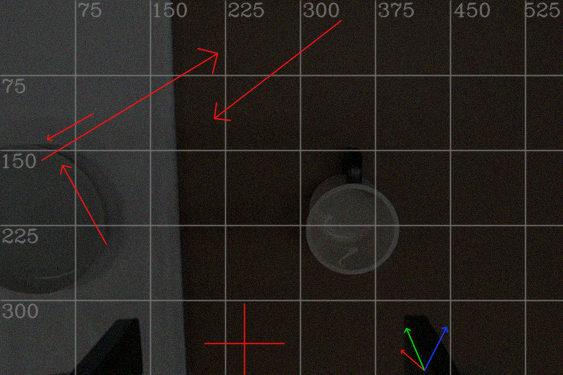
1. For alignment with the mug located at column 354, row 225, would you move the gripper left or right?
right
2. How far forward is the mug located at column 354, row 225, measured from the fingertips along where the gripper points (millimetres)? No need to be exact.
370
